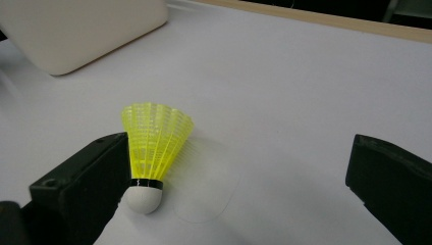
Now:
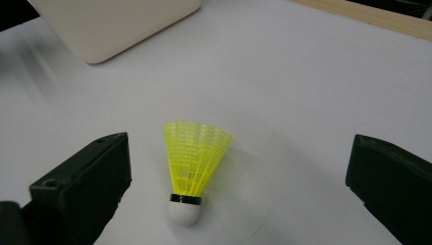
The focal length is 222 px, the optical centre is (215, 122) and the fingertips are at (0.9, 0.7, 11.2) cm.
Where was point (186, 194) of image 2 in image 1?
[144, 178]
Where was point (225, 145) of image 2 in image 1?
[185, 127]
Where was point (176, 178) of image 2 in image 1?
[134, 162]
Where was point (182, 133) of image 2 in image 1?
[138, 114]
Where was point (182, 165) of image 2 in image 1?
[140, 148]
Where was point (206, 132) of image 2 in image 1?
[162, 112]
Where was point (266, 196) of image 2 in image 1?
[231, 177]
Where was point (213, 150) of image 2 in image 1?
[171, 131]
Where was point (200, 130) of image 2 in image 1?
[156, 110]
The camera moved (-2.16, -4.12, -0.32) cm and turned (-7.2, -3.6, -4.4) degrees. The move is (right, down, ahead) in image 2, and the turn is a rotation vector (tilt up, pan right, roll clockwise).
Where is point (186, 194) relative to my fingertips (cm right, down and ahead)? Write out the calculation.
Match in image 1: (144, 178)
Lens distortion: small
Without the rotation = (144, 178) rotated by (7.2, 3.6, 4.4) degrees = (158, 144)
Parallax in y = 144 - 194 = -50 px
Pixels from centre = 144 - 122 = 22 px
Depth = (focal length · move down - pixels from centre · move ahead) / parallax = (222 · (-4.12) - 22 · (-0.32)) / (-50) = (-914.64 - (-7.04)) / (-50) = -907.6 / (-50) = 18.2 cm
Right of the camera = (x - centre x) · depth / focal length = (186 - 215) · 18.2 / 222 = -2.4 cm
Down from the camera = (y - centre y) · depth / focal length = (194 - 122) · 18.2 / 222 = 5.9 cm
Offset = (right, down, depth) - fingertips = (-2.4, 5.9, 18.2) - (0.9, 0.7, 11.2) = (-3.3, 5.2, 7.0) cm
Between the fingers? no
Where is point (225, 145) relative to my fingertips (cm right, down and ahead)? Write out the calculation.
Match in image 1: (185, 127)
Lens distortion: small
Without the rotation = (185, 127) rotated by (7.2, 3.6, 4.4) degrees = (200, 97)
Parallax in y = 97 - 145 = -48 px
Pixels from centre = 97 - 122 = -25 px
Depth = (focal length · move down - pixels from centre · move ahead) / parallax = (222 · (-4.12) - (-25) · (-0.32)) / (-48) = (-914.64 - 8) / (-48) = -922.64 / (-48) = 19.2 cm
Right of the camera = (x - centre x) · depth / focal length = (225 - 215) · 19.2 / 222 = 0.9 cm
Down from the camera = (y - centre y) · depth / focal length = (145 - 122) · 19.2 / 222 = 2.0 cm
Offset = (right, down, depth) - fingertips = (0.9, 2.0, 19.2) - (0.9, 0.7, 11.2) = (0.0, 1.3, 8.0) cm
Between the fingers? no
